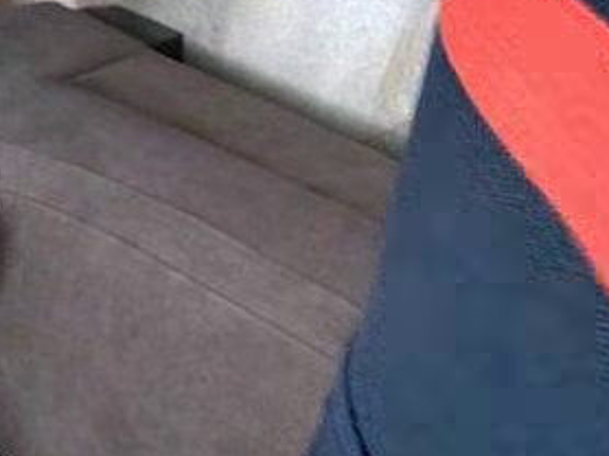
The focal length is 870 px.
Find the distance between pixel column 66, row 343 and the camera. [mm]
Approximately 661 millimeters.
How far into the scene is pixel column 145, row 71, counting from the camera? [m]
Approximately 0.854 meters.
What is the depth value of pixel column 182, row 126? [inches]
Approximately 30.1 inches.
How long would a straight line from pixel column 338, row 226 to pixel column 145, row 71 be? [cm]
Approximately 32.6 centimeters.
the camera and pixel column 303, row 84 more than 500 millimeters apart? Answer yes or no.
Yes.
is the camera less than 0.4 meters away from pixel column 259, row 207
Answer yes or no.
No.
